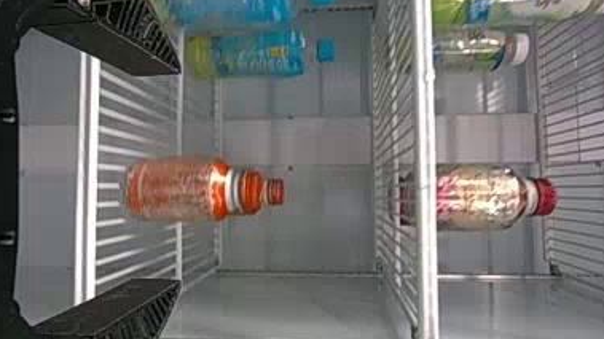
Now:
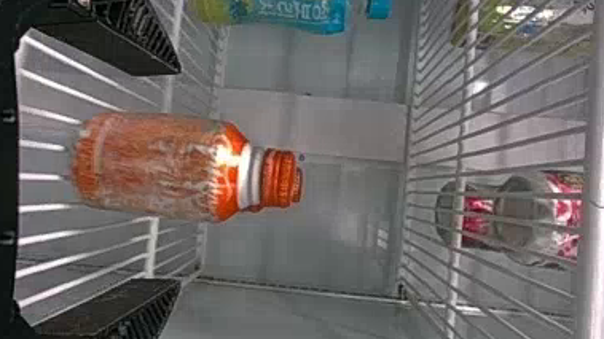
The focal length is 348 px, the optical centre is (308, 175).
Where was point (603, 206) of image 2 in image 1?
[423, 186]
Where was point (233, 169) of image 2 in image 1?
[221, 187]
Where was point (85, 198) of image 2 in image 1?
[135, 214]
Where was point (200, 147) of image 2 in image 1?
[199, 175]
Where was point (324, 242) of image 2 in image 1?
[316, 235]
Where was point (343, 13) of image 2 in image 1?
[299, 62]
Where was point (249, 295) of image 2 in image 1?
[257, 280]
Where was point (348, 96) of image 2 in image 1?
[322, 115]
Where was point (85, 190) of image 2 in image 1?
[134, 209]
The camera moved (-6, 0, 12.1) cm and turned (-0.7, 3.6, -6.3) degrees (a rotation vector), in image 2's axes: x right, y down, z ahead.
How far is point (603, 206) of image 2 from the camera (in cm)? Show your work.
In image 1: (423, 186)
Lens distortion: small
With the camera's turn undone = (423, 186) rotated by (0.7, -3.6, 6.3) degrees = (398, 193)
Parallax in x = 398 - 603 = -205 px
Pixels from centre = 398 - 308 = 90 px
Depth = (focal length × move right - pixels from centre × move ahead) / parallax = (348 × (-6) - 90 × 12.1) / (-205) = (-2088 - 1089) / (-205) = -3177 / (-205) = 15.5 cm
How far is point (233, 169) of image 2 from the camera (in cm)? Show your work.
In image 1: (221, 187)
Lens distortion: small
With the camera's turn undone = (221, 187) rotated by (0.7, -3.6, 6.3) degrees = (197, 172)
Parallax in x = 197 - 233 = -36 px
Pixels from centre = 197 - 308 = -111 px
Depth = (focal length × move right - pixels from centre × move ahead) / parallax = (348 × (-6) - (-111) × 12.1) / (-36) = (-2088 - (-1343.1)) / (-36) = -744.9 / (-36) = 20.7 cm
